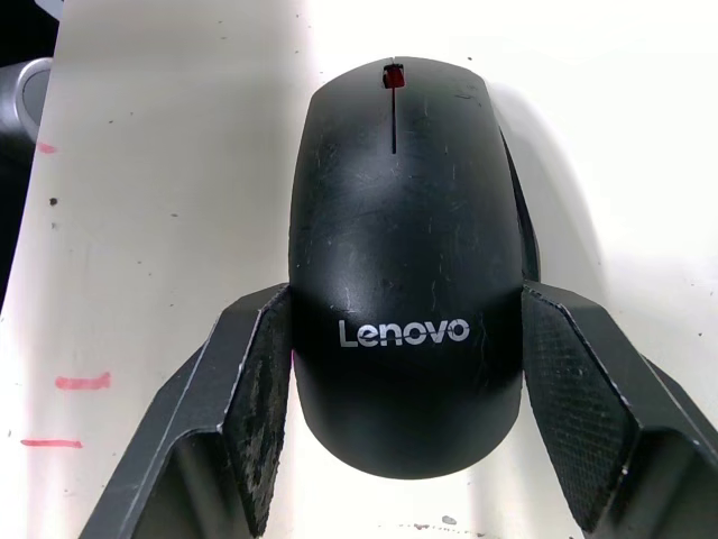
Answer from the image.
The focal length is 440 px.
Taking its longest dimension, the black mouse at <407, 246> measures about 10.3 centimeters.
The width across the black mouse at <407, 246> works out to 5.2 centimeters.
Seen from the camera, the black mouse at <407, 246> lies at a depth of 9.1 centimeters.
